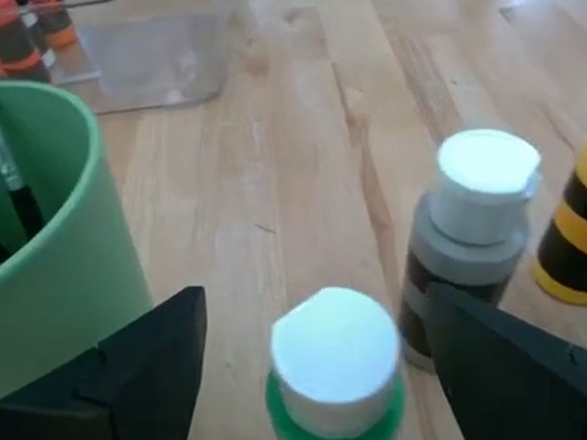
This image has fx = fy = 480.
Operator: If I'm looking through this camera, how far away is the surface at column 569, row 88?
Robot: 321 millimetres.
Operator: How far is the cup from me, looking through this camera?
Robot: 94 millimetres.
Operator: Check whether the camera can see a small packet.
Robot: No.
Operator: Locate the green-banded bottle with one point.
Robot: column 338, row 364
